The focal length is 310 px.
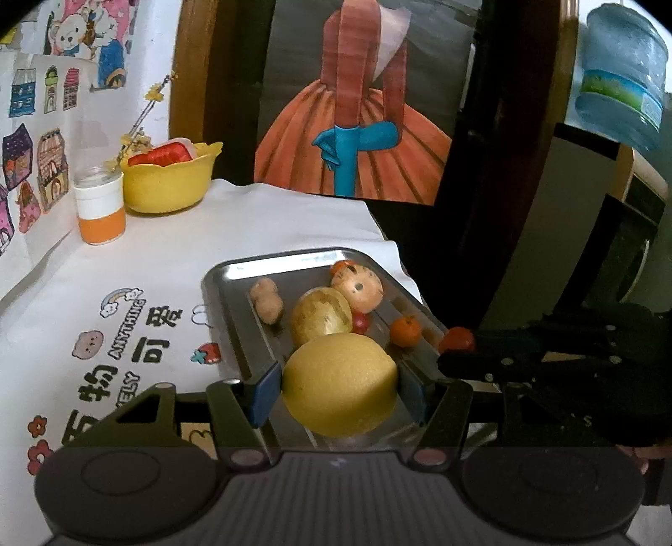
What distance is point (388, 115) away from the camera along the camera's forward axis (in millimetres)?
803

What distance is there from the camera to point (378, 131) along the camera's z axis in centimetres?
82.8

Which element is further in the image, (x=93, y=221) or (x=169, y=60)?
(x=169, y=60)

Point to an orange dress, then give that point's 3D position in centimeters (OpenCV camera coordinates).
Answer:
(388, 168), at (15.3, -38.3, 90.5)

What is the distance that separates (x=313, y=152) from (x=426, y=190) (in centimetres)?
39.6

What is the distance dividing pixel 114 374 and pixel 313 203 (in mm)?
474

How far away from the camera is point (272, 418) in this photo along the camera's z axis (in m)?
0.209

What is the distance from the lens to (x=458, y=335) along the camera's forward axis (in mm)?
191

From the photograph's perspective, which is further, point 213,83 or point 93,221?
point 213,83

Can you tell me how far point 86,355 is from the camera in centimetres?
21.1

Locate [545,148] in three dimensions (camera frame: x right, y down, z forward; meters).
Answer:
(0.548, -0.382, 0.630)

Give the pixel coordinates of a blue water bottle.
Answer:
(622, 80)

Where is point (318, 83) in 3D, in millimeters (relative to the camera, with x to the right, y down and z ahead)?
(-55, -569, 713)

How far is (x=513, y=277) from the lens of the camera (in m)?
0.808

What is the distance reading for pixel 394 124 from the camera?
82.2cm

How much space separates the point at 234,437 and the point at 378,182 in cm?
95.0

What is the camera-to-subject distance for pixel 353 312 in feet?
0.961

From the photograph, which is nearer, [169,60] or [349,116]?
[169,60]

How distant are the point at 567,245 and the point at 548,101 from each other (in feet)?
1.315
